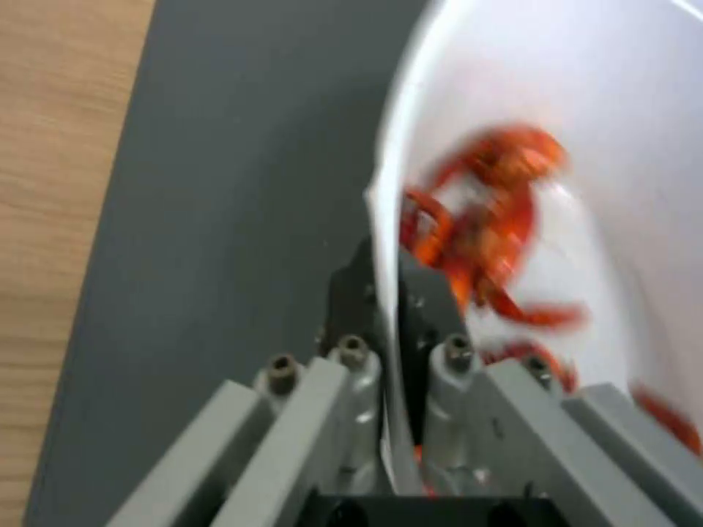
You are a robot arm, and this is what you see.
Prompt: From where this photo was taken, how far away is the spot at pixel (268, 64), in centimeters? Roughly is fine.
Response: ~22 cm

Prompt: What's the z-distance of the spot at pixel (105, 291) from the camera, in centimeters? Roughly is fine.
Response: ~17 cm

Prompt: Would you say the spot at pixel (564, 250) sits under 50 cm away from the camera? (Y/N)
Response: Y

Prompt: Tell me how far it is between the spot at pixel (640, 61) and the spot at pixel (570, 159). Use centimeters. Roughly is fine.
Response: ~5 cm

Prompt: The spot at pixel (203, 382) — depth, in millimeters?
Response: ~164 mm

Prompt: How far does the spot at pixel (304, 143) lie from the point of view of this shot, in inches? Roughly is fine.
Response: ~8 in

